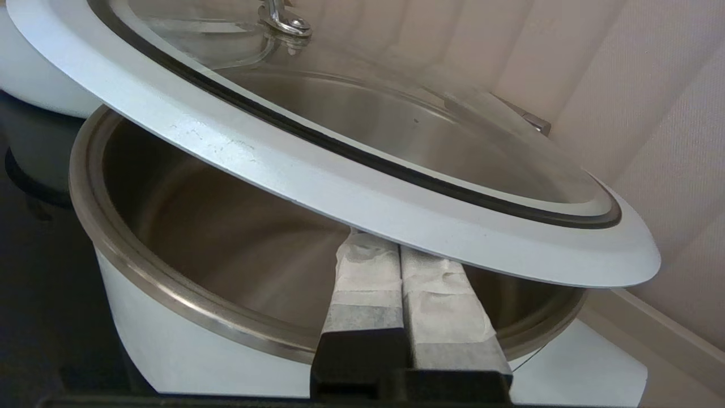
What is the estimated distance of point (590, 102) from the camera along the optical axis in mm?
341

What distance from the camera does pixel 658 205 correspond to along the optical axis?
31.8 cm

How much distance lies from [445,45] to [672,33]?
0.713ft

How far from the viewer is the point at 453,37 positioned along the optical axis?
1.403 ft

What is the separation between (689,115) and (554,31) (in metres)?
0.139

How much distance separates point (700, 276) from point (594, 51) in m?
0.218

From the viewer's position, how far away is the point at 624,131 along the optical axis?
325mm

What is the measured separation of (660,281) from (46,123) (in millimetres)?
630

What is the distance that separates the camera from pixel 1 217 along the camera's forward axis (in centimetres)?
26.3

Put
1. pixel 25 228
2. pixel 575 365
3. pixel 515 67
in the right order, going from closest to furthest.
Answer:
1. pixel 575 365
2. pixel 25 228
3. pixel 515 67

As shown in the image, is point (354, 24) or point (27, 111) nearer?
point (27, 111)

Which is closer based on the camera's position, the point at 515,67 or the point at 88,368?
the point at 88,368

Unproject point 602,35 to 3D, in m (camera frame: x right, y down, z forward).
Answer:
(0.215, -0.154, 0.325)

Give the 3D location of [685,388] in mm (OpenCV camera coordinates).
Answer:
(273, 155, 308)

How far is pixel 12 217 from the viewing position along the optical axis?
267 millimetres

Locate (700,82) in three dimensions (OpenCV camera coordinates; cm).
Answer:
(26.5, -9.7, 28.4)

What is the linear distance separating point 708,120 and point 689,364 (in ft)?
0.688

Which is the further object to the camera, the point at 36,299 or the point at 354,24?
the point at 354,24

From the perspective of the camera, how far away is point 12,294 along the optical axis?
219 millimetres

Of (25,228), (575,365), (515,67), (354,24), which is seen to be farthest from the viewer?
(354,24)

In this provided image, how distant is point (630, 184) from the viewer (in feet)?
1.082

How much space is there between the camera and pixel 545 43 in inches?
14.16

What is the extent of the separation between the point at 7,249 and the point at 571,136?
47.1 centimetres
